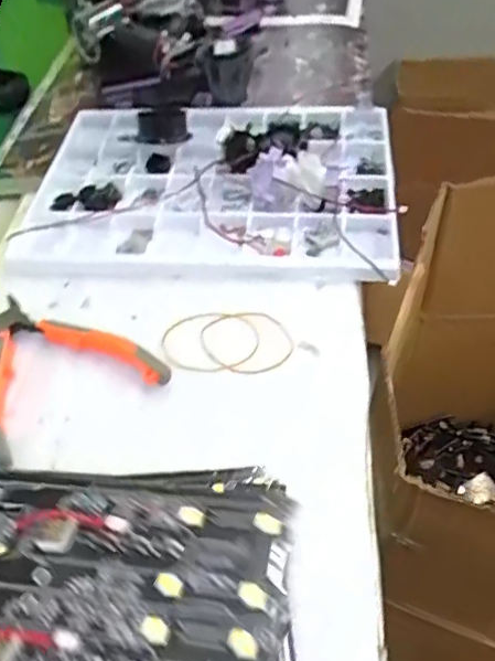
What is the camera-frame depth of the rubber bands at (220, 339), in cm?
43.7
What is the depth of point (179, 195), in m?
0.521
